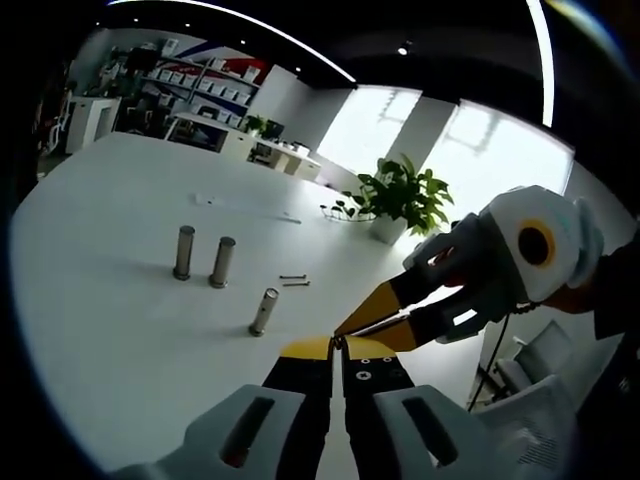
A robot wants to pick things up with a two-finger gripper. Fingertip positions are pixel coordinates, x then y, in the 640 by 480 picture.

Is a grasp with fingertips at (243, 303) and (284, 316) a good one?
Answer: Yes

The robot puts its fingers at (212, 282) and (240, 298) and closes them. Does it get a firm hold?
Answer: No

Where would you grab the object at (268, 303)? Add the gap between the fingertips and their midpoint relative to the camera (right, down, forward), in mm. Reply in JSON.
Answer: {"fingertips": [[248, 304], [279, 319]], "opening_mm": 35, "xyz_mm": [-71, 71, 201]}

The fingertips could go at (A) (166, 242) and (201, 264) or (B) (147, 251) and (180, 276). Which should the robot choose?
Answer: A

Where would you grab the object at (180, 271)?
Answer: [[168, 249], [199, 255]]

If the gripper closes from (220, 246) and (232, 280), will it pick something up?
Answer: Yes

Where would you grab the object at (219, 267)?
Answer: [[209, 251], [237, 271]]

